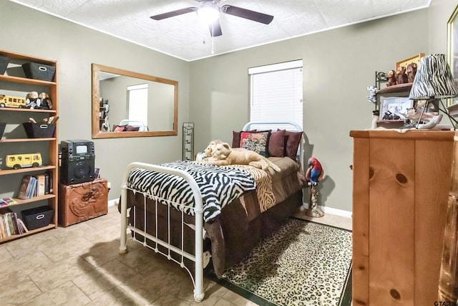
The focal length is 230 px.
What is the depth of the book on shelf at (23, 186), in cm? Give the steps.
Edges: (27, 175), (21, 199)
Actual size ≈ 27.6 cm
Size in the image = √((27 - 21)² + (199 - 175)²) = 25 px
Depth = focal length · actual size / size in the image = 230 · 27.6 / 25 = 253.9 cm
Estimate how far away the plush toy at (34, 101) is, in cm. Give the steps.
Edges: (33, 91), (33, 108)
Actual size ≈ 19.5 cm
Size in the image = 108 - 91 = 17 px
Depth = focal length · actual size / size in the image = 230 · 19.5 / 17 = 263.8 cm
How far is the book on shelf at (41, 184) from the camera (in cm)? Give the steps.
Edges: (40, 174), (42, 195)
Actual size ≈ 23.9 cm
Size in the image = √((42 - 40)² + (195 - 174)²) = 21 px
Depth = focal length · actual size / size in the image = 230 · 23.9 / 21 = 261.8 cm
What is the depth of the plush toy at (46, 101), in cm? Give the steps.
Edges: (45, 92), (45, 109)
Actual size ≈ 19.3 cm
Size in the image = 109 - 92 = 17 px
Depth = focal length · actual size / size in the image = 230 · 19.3 / 17 = 261.1 cm
